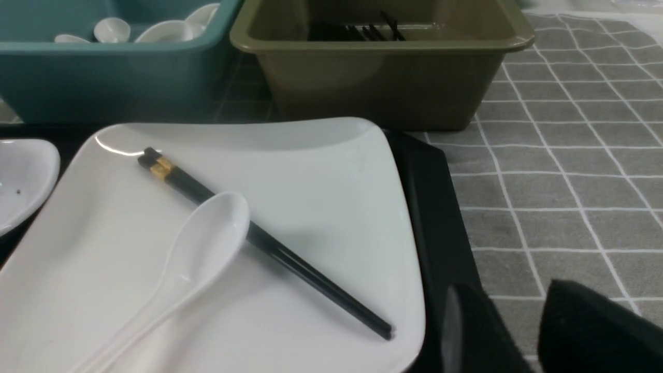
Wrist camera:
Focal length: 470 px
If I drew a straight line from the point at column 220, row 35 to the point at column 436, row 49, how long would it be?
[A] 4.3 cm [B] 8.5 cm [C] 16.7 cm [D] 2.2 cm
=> C
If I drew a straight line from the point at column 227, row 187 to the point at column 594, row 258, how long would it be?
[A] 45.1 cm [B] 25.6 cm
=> B
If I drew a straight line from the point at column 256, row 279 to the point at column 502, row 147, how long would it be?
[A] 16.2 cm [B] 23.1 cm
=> B
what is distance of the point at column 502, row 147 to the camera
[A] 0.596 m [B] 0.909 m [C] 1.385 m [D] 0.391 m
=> D
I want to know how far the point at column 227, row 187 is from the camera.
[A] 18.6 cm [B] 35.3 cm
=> B
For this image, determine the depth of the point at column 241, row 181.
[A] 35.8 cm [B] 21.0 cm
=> A
